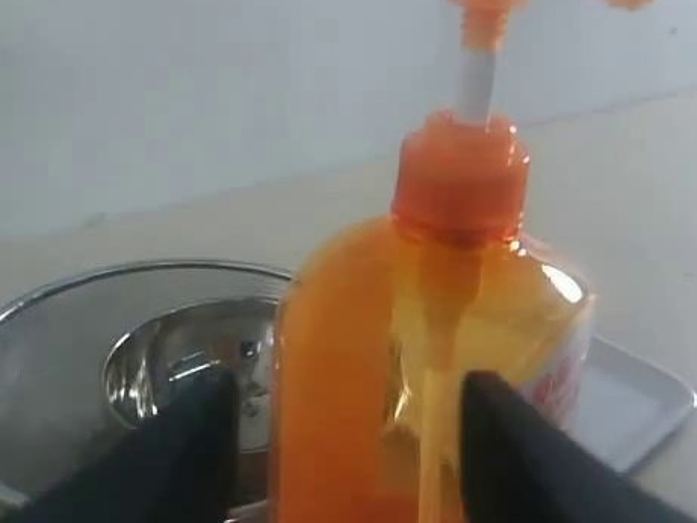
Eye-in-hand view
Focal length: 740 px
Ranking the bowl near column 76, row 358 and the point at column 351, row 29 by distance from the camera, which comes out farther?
point at column 351, row 29
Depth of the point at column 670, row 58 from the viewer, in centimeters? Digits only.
121.6
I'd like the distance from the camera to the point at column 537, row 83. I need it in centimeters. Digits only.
101.9
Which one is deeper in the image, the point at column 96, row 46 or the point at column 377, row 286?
point at column 96, row 46
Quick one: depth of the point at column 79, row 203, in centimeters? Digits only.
66.5
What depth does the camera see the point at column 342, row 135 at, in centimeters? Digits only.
82.7
